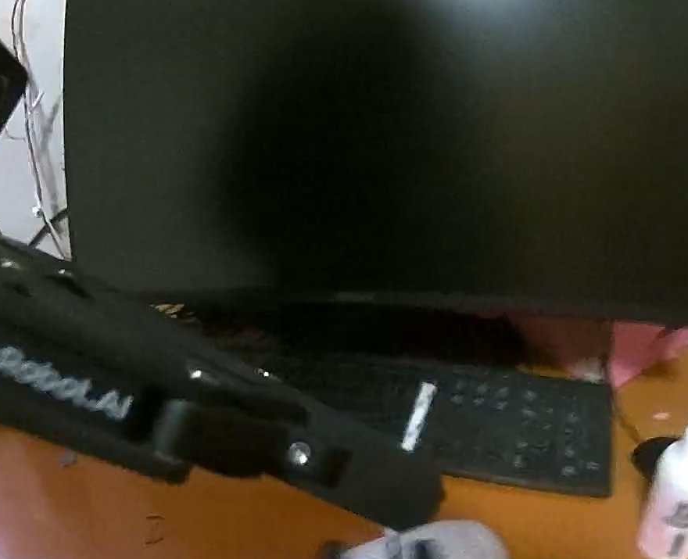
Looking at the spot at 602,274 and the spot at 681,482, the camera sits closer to the spot at 681,482.
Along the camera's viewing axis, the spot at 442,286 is 0.440 meters out.
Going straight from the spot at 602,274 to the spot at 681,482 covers 0.167 meters.
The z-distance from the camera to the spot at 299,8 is 0.430 meters.
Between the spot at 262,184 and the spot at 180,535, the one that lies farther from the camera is the spot at 262,184.
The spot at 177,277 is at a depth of 0.498 meters.
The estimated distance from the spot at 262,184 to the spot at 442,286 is 0.163 meters.
